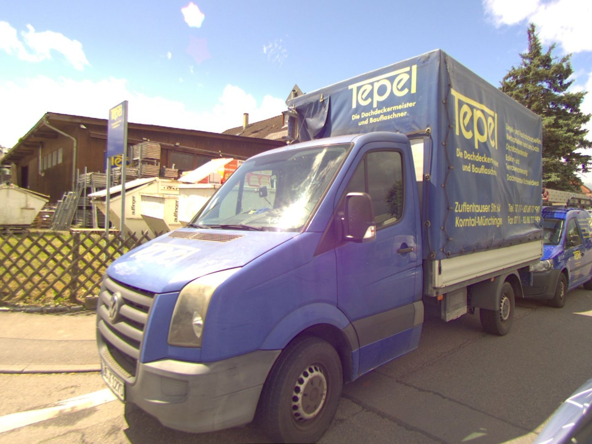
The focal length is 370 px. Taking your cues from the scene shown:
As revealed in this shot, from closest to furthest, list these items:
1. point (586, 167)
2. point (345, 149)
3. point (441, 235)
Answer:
point (345, 149) < point (441, 235) < point (586, 167)

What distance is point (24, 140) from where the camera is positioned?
2224 centimetres

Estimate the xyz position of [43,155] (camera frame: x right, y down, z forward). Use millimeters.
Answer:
(-16612, -4192, 23542)

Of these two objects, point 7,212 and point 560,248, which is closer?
point 560,248

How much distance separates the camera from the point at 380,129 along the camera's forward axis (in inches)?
153

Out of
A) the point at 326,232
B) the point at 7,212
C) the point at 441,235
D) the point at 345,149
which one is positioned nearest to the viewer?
the point at 326,232

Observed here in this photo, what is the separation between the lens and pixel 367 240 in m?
2.71

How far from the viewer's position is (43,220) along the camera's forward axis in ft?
50.6

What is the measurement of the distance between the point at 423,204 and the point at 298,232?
1683 millimetres

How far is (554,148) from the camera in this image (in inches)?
838

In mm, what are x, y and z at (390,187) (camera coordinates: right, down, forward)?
(900, -320, 3524)

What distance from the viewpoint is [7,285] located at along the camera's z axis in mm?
5115

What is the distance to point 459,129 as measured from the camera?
3.63m

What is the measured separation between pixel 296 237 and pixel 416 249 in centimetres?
142

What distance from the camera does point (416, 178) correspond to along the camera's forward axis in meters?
3.42

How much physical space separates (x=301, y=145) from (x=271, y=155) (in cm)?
30

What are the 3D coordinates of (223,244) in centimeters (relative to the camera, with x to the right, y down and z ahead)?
(-49, 14, 246)

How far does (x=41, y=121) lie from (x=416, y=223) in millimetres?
19822

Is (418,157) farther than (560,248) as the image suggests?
No

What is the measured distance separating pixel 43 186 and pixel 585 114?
106ft

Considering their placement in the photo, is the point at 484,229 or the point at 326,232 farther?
the point at 484,229

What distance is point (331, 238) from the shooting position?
2.60 meters

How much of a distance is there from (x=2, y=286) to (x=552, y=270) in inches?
338
